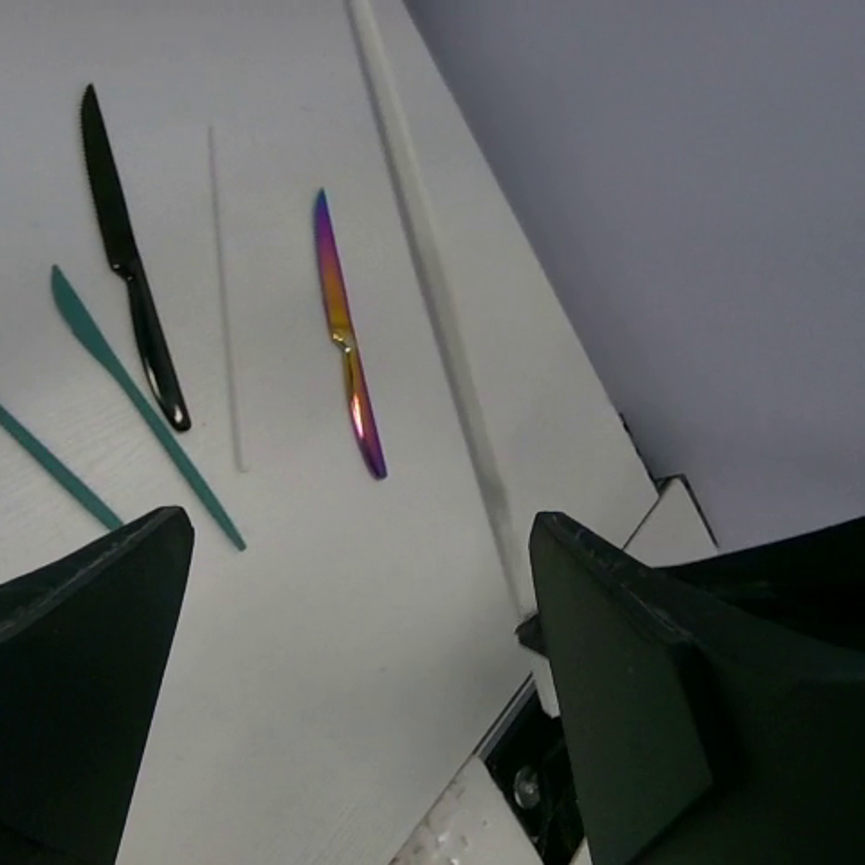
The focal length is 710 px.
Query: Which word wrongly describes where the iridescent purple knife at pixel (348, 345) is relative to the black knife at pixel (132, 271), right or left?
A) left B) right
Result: A)
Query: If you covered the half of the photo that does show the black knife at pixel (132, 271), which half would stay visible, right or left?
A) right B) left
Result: A)
